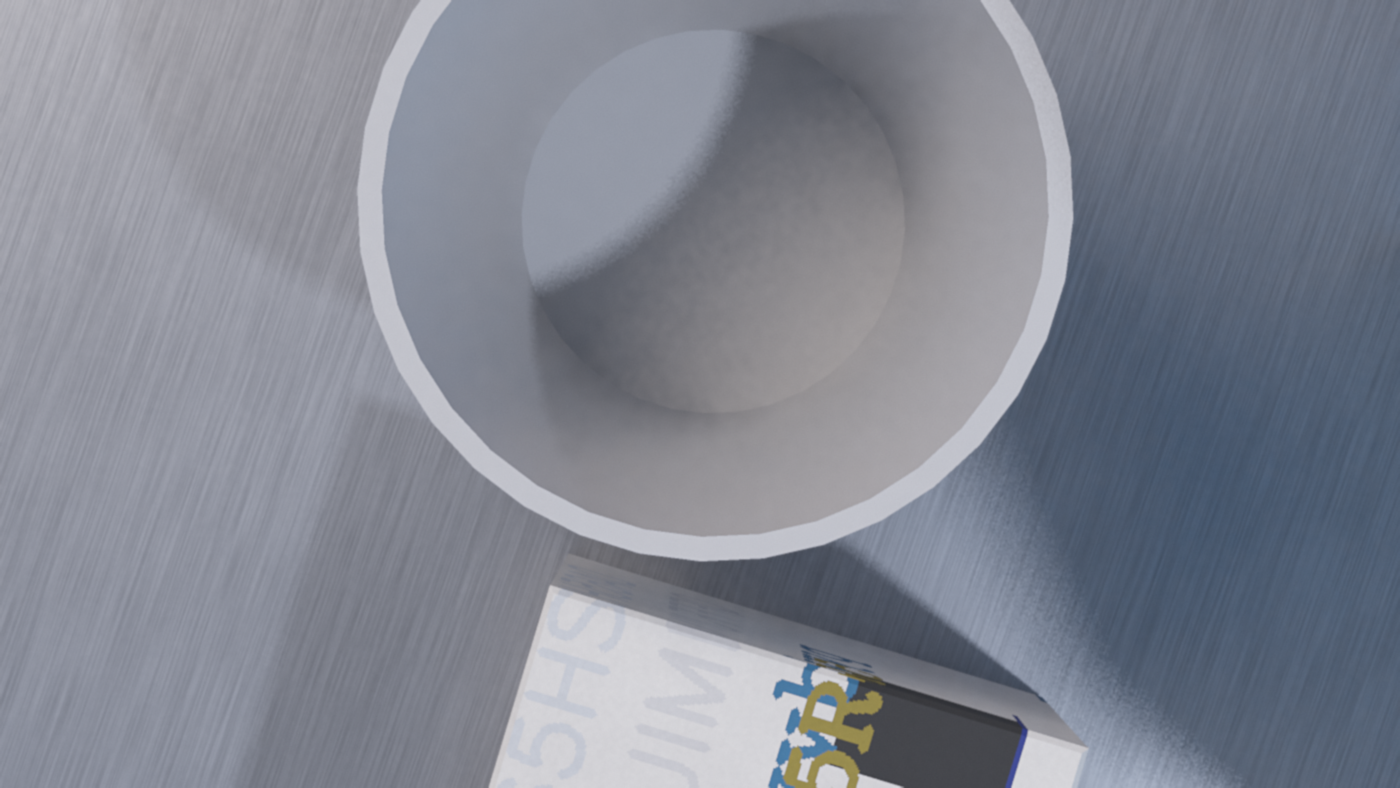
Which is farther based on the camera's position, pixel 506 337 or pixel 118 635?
pixel 118 635

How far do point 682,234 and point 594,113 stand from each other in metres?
0.02

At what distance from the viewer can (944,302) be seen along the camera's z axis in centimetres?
48.8

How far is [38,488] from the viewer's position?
527mm

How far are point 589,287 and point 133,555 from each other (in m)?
0.08

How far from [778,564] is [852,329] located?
3.7cm

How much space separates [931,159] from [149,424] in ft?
0.40

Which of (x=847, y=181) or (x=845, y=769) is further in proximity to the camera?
(x=847, y=181)

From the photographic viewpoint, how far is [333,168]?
0.53 meters

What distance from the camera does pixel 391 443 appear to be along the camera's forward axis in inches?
20.76

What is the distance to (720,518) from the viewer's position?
0.45 meters

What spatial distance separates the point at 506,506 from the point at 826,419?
57 mm

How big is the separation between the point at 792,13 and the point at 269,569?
113 millimetres

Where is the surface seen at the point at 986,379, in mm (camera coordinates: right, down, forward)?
(36, -2, 448)

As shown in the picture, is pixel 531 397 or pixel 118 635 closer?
pixel 531 397

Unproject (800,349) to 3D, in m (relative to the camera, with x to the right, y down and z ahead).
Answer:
(0.015, -0.007, 0.523)

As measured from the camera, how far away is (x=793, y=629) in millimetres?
512

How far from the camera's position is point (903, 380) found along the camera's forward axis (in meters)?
0.48

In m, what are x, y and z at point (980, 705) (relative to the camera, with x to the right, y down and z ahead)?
(0.038, 0.042, 0.479)

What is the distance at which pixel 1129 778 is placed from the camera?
0.53m

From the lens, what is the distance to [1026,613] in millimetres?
528
